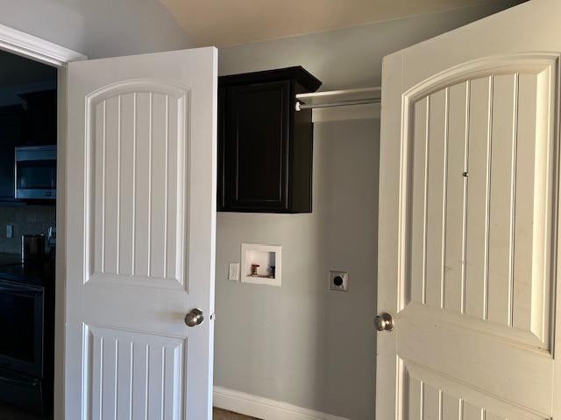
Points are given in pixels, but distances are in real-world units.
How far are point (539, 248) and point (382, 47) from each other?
1.46 metres

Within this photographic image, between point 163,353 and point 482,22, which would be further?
point 163,353

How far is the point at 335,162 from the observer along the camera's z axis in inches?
92.0

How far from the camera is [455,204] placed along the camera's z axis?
1.38 meters

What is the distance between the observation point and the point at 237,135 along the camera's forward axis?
2.29 meters

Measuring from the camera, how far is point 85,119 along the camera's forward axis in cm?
185

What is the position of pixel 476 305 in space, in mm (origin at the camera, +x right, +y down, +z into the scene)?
(640, 314, 1317)

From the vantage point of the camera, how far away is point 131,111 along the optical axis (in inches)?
69.8

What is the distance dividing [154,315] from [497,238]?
1.37m

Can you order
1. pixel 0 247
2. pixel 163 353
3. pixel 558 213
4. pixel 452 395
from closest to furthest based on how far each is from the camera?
1. pixel 558 213
2. pixel 452 395
3. pixel 163 353
4. pixel 0 247

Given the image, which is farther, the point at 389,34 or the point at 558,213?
the point at 389,34

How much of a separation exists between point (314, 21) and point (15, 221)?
3187 millimetres

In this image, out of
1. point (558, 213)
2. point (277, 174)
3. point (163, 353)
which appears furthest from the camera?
point (277, 174)

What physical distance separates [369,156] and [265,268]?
962 millimetres

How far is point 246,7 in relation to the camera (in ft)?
7.45

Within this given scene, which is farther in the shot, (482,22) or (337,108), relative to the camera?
(337,108)

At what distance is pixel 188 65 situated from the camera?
1.68m

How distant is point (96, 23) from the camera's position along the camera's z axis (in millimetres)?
2020

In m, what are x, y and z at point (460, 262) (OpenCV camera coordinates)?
(0.61, 0.18, 1.37)

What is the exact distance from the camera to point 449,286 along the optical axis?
140 centimetres

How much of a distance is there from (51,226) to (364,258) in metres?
2.72

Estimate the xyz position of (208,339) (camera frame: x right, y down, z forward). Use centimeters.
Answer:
(-30, 54, 167)

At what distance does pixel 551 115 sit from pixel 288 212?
1.29 m
